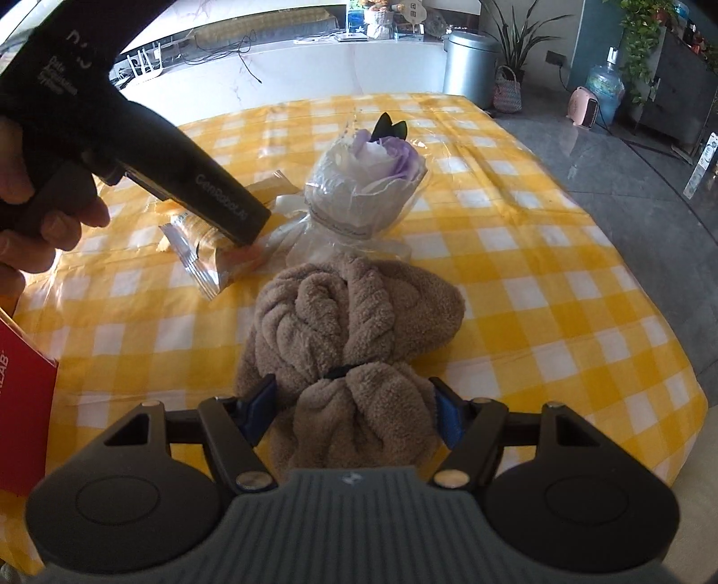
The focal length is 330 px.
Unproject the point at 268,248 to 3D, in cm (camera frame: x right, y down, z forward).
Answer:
(-5.5, -3.5, 20.9)

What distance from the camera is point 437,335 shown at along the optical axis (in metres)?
0.14

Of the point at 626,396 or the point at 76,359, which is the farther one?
the point at 76,359

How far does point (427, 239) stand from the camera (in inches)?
9.63

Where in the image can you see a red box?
[22,404]

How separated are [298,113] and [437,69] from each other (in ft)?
4.38

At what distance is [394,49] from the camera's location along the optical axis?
1190 millimetres

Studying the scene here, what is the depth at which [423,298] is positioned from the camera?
141mm

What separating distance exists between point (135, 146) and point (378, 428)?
0.443ft

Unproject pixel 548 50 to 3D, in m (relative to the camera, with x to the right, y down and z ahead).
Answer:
(1.178, -1.536, 1.350)

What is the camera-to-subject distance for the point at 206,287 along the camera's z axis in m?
0.20

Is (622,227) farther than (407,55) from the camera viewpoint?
No

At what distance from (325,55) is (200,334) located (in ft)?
4.81

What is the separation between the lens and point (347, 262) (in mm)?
156

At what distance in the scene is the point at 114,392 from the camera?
0.564ft

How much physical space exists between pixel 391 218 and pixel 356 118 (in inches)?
10.93

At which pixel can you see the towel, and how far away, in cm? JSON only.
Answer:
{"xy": [354, 323], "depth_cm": 12.9}

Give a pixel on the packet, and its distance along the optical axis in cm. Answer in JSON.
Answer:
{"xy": [211, 251], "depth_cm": 18.8}

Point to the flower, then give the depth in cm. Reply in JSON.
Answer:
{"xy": [372, 184], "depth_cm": 15.3}

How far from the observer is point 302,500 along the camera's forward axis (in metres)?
0.05

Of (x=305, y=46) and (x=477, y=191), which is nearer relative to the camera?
(x=477, y=191)
